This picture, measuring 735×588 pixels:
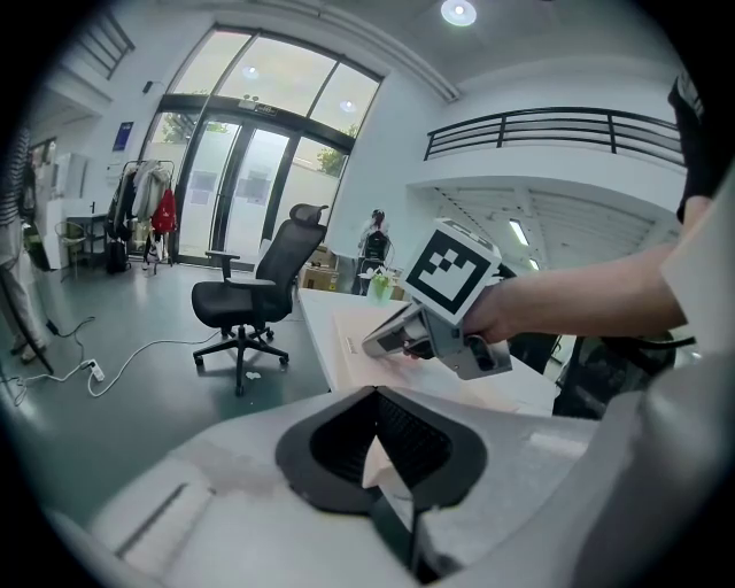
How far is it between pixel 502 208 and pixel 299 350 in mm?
3924

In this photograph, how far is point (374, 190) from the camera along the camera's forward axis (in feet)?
8.924

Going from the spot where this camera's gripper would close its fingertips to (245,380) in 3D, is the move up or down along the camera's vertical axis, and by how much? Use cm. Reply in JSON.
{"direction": "down", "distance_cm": 46.0}

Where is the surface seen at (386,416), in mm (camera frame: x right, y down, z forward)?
(8, 67, 87)

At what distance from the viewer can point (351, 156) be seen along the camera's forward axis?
2.385m

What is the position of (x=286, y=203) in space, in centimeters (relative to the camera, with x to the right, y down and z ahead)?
(-138.5, -152.6, 240.4)

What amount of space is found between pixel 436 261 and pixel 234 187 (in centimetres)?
323.0

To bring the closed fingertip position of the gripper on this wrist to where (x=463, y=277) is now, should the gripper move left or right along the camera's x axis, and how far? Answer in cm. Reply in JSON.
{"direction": "right", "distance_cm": 6.2}

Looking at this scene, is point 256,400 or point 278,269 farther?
point 278,269

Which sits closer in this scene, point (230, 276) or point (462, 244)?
point (462, 244)

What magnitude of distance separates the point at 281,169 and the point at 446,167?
2550 mm

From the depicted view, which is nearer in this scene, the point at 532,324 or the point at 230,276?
the point at 532,324

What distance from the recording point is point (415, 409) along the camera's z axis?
0.251 ft

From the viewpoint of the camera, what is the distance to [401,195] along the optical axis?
294.9cm

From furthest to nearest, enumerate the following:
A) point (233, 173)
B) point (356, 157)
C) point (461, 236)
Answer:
point (356, 157), point (233, 173), point (461, 236)

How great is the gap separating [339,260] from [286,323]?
4.245 ft

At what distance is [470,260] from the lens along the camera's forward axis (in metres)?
0.120

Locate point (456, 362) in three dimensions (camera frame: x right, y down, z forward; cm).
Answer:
(8.9, 6.8, 16.9)

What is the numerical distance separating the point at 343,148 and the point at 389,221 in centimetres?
152.3

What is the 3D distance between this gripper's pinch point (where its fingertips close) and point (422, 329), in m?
0.076

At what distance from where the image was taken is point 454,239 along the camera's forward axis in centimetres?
12.2

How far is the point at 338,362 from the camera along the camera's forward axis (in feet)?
0.932

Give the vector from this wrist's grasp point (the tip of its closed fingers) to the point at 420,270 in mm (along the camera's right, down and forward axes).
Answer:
(31, -77, 28)

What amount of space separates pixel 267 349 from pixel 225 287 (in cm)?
47.8

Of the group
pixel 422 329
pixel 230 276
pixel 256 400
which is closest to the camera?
pixel 422 329

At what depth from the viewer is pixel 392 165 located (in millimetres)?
2637

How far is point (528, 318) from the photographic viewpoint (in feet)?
0.412
